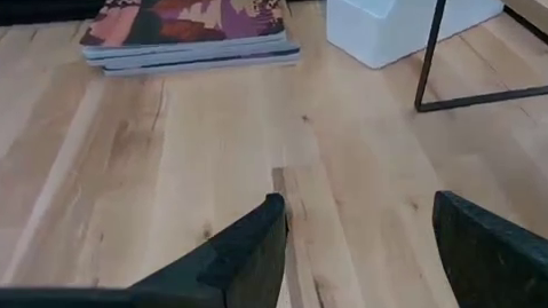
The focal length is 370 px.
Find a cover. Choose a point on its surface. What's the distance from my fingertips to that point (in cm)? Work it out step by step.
Where the fingertips would meet: at (363, 204), depth ≈ 10.9 cm
Cover: at (217, 14), depth ≈ 45.0 cm
Ahead = object depth - fingertip depth = 45.0 - 10.9 = 34.1 cm
Right of the fingertips ≈ -14.4 cm
Down from the fingertips ≈ -17.3 cm
Straight-line distance = √(ahead² + right² + down²) = √(34.1² + (-14.4)² + (-17.3)²) = 40.9 cm
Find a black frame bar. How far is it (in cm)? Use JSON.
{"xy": [513, 94], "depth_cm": 38.1}
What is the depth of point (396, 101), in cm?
37.4
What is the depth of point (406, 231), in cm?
26.2
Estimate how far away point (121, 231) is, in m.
0.261
